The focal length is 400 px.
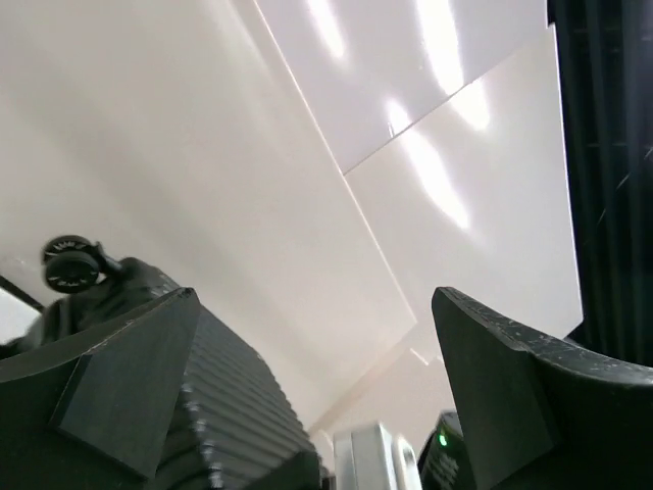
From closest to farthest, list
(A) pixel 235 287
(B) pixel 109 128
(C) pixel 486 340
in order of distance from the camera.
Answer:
(C) pixel 486 340, (B) pixel 109 128, (A) pixel 235 287

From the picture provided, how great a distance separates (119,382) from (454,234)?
1031 millimetres

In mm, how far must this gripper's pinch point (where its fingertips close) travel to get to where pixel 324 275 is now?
718

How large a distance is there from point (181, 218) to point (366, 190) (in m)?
0.393

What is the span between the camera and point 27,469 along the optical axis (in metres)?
0.070

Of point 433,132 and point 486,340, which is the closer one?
point 486,340

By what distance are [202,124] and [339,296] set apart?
1.550 feet

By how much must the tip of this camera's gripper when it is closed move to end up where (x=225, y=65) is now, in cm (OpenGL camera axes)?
(-15.1, 29.7, -45.4)

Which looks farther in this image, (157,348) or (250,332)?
(250,332)

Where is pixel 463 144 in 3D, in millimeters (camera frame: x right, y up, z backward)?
(319, 252, -945)

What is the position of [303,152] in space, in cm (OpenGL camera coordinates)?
(-4.7, 17.7, -71.9)

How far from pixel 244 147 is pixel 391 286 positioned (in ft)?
1.609

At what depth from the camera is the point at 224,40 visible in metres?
0.588

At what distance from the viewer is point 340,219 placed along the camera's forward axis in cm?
81.8

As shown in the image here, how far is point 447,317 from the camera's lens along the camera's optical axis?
5.36 inches

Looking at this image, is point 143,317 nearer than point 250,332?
Yes

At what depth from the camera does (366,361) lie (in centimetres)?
106.2

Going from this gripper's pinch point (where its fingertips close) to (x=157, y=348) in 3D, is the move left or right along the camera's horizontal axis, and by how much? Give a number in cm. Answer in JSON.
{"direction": "left", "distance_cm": 4.4}

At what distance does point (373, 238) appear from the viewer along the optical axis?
906 millimetres

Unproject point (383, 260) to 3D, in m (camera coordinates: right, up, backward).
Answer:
(0.125, -0.023, -0.929)

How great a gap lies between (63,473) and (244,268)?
2.328 feet

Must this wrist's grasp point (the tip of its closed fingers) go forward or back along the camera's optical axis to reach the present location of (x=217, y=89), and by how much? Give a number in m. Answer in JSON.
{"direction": "forward", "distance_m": 0.464}

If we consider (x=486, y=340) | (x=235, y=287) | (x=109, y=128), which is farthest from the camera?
(x=235, y=287)

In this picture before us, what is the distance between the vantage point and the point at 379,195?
2.925ft

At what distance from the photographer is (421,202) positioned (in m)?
0.957

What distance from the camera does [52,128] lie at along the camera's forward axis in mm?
549

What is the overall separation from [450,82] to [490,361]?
2.944 feet
